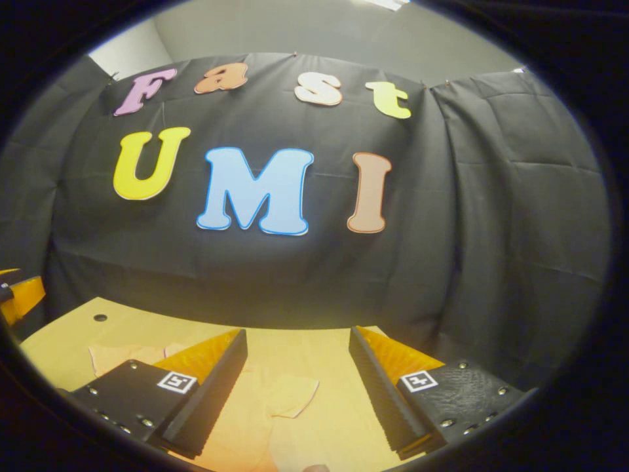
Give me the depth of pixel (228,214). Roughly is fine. I'd estimate 0.59 m.
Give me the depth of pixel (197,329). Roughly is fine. I'd estimate 0.50 m.
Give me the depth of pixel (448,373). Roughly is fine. I'd estimate 0.06 m.
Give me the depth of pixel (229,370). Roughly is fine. I'd estimate 0.09 m.
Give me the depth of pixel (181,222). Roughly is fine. I'd estimate 0.55 m.
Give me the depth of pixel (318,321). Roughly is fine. I'd estimate 0.66 m.
